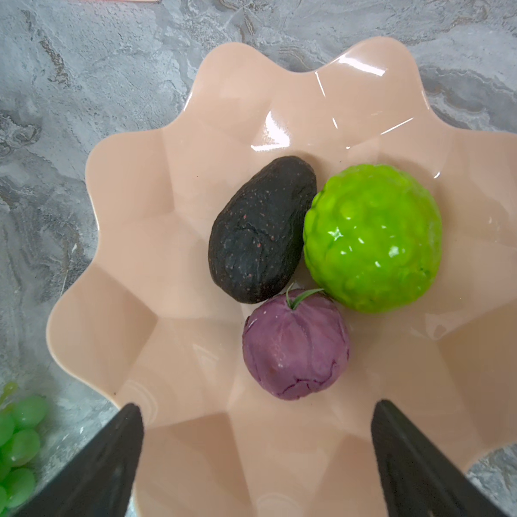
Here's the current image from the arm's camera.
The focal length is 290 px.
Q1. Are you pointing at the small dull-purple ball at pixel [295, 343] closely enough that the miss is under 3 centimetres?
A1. Yes.

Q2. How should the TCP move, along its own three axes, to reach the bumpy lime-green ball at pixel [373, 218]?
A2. It's 5.1 centimetres to the right, 4.3 centimetres up and 6.2 centimetres forward.

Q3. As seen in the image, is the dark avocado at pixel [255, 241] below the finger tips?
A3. No.

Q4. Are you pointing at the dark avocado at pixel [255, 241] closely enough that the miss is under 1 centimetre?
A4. No.

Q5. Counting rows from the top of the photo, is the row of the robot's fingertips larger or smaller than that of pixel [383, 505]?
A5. The row number is smaller for the robot's fingertips.

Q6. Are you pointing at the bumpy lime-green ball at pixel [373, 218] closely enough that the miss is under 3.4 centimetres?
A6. No.

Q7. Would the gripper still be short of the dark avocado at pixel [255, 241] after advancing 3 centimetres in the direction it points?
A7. Yes.

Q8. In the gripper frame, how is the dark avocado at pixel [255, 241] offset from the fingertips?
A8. Measured from the fingertips in gripper coordinates, the dark avocado at pixel [255, 241] lies 0.3 centimetres to the left, 2.2 centimetres up and 8.4 centimetres forward.

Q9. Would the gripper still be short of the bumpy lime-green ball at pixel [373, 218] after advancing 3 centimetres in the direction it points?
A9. Yes.

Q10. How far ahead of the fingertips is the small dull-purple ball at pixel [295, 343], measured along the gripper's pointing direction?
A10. The small dull-purple ball at pixel [295, 343]: 4.5 centimetres.

